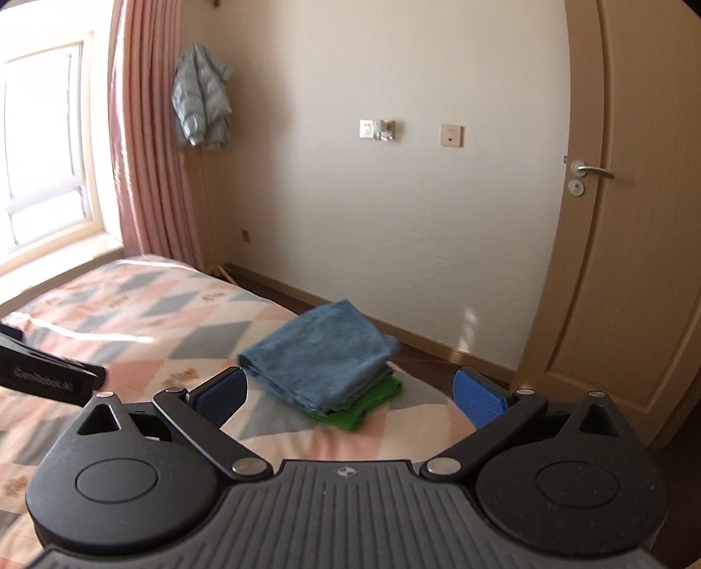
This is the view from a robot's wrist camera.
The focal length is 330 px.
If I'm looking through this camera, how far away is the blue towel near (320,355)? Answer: 59.9 cm
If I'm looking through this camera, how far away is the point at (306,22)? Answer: 126.2 cm
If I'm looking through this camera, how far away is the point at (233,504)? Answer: 4.6 cm
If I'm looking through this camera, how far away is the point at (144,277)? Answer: 107.4 cm
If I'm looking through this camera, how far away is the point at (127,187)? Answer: 157.7 cm
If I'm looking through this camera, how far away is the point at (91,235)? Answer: 200.9 cm
